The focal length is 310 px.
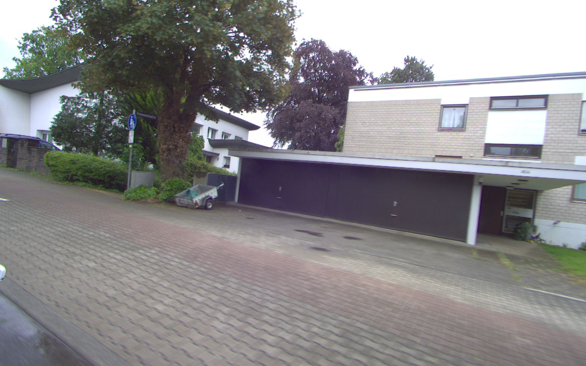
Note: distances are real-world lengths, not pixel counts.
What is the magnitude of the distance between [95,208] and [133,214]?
1.28m

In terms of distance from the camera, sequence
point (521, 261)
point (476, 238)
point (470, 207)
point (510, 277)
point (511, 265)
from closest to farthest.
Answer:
1. point (510, 277)
2. point (511, 265)
3. point (521, 261)
4. point (470, 207)
5. point (476, 238)

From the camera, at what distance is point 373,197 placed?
11.8 metres

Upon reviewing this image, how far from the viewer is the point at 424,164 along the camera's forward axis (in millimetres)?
10280

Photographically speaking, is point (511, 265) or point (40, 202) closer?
point (511, 265)

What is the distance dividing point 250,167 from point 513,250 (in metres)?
10.9

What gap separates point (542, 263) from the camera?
8249 millimetres

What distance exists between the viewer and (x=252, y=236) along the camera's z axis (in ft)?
23.6

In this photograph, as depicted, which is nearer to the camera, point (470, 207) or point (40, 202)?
point (40, 202)

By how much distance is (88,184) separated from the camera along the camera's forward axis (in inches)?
544

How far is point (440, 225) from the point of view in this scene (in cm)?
1056

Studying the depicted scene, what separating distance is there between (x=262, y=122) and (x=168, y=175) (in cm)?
2863

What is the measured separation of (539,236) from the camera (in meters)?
13.2

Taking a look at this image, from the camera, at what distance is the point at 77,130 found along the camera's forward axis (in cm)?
1609

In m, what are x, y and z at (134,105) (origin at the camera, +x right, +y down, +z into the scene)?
(-9.03, -4.25, 17.74)

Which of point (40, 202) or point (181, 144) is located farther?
point (181, 144)

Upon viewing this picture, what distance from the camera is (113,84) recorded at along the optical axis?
43.3 ft

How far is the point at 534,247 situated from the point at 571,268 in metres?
4.02

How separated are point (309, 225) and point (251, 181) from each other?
546cm

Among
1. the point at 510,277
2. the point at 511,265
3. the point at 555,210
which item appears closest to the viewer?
the point at 510,277

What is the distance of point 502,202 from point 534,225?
5.15 feet

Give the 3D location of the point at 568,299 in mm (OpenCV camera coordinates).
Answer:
(4580, 1862, 5047)

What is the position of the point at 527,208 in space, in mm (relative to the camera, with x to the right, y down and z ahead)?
(12149, 1262, 15854)
